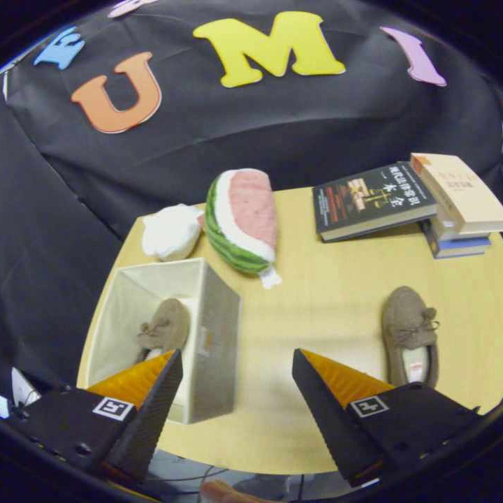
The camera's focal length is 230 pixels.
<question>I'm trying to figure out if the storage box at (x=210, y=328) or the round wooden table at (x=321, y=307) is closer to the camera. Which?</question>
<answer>Looks like the storage box.</answer>
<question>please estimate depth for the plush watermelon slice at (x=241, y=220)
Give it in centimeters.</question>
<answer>42.1 centimeters or so.</answer>
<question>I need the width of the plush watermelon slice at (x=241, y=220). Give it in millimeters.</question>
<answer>146 millimeters or so.</answer>
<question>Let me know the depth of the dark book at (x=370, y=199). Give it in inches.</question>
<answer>I'd estimate 16.3 inches.</answer>
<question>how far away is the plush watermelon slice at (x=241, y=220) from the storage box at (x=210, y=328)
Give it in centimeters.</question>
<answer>My estimate is 23.1 centimeters.</answer>
